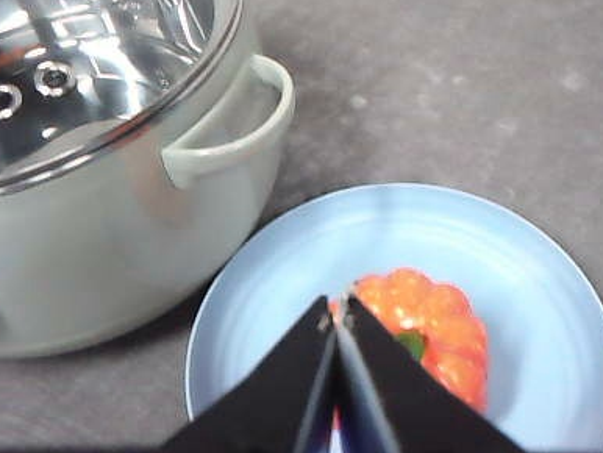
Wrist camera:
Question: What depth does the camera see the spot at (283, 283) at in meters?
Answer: Approximately 0.388 metres.

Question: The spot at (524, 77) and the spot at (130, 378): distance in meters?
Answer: 0.317 metres or so.

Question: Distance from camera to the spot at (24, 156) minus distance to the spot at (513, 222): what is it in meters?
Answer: 0.074 metres behind.

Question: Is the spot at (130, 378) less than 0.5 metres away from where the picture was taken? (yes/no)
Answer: Yes.

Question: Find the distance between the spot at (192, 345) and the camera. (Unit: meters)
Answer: It's roughly 0.349 metres from the lens.

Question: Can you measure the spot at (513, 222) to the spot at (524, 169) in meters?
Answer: Around 0.065 metres.

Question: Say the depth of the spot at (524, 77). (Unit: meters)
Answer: Roughly 0.474 metres.

